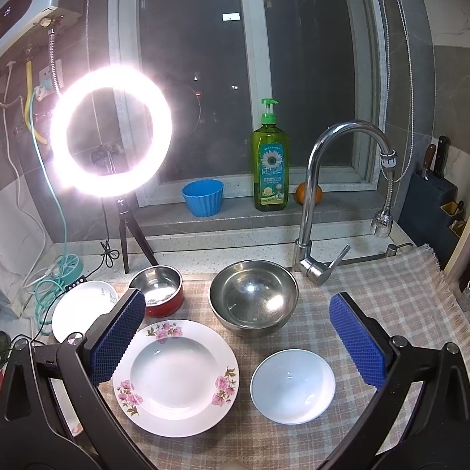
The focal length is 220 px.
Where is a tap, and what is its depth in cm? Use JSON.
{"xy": [307, 223], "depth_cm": 40.1}
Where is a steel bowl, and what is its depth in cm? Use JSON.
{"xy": [253, 296], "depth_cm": 38.0}
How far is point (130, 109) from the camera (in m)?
0.503
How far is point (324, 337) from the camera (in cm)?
32.6
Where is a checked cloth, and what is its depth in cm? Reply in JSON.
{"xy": [397, 289], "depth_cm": 37.8}
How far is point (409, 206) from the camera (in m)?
0.516
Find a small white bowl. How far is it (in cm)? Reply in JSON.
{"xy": [292, 385], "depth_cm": 25.8}
